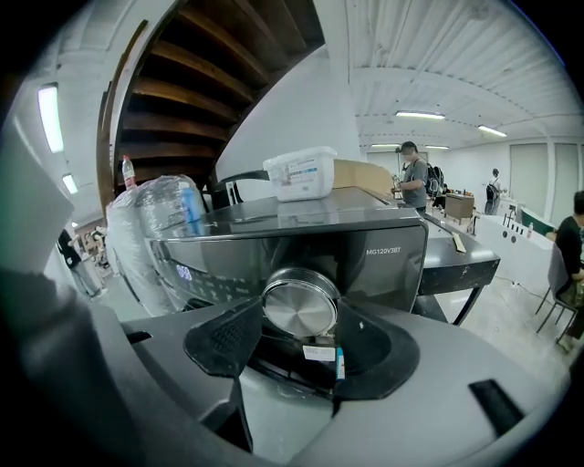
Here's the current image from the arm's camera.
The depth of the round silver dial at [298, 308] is 9.3 cm.
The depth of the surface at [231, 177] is 111.9 cm.
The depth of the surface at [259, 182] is 110.6 cm.
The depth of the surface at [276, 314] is 9.7 cm.
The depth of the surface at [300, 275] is 9.4 cm.
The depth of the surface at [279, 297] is 9.4 cm.
